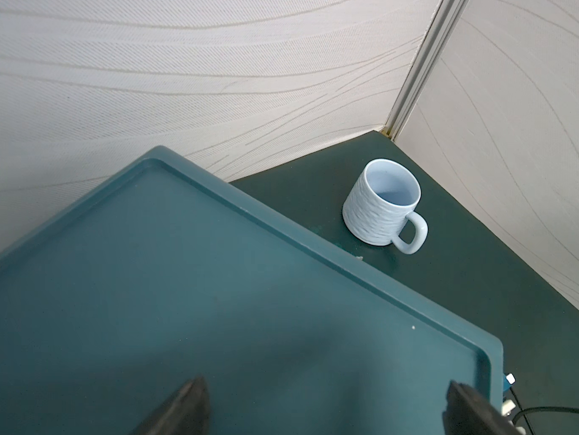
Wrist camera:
Q1. I'd like to know the width of the light blue mug.
a. 11.6 cm
b. 4.1 cm
c. 6.9 cm
d. 19.3 cm
A1. a

Q2. What distance is the light blue mug from the camera at?
a. 132.1 cm
b. 20.4 cm
c. 38.0 cm
d. 70.8 cm
A2. c

